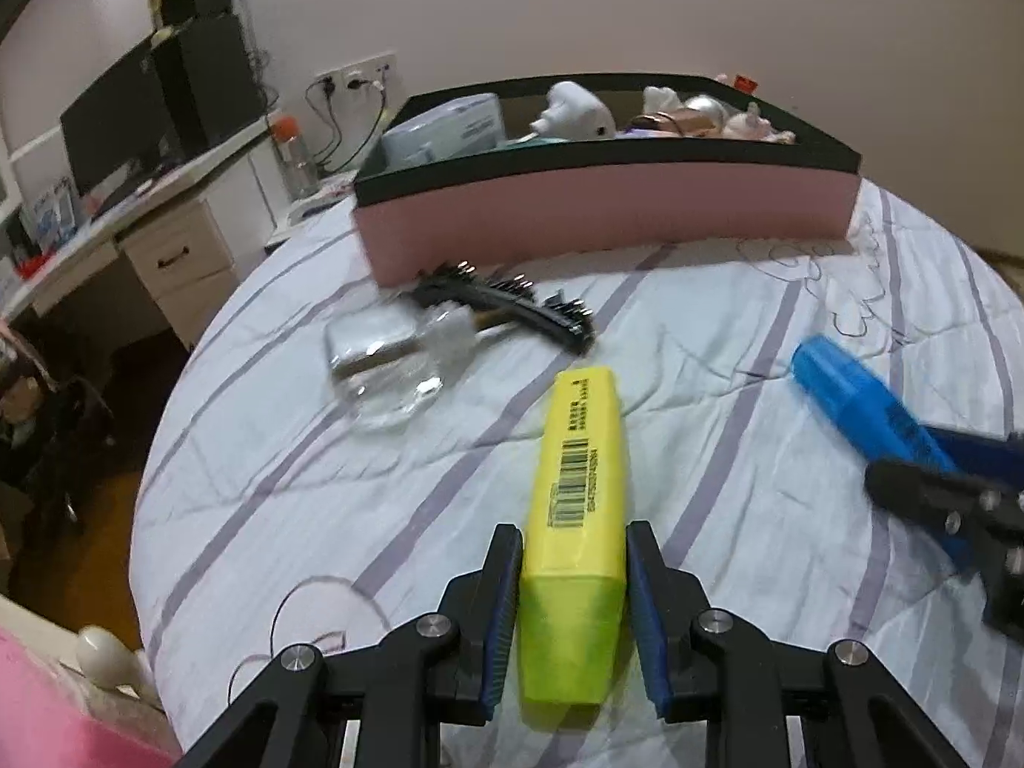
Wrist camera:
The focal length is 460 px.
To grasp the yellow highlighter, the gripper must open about 2.4 centimetres.
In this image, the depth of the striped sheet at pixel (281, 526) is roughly 12.7 centimetres.
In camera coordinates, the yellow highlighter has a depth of 10.2 centimetres.
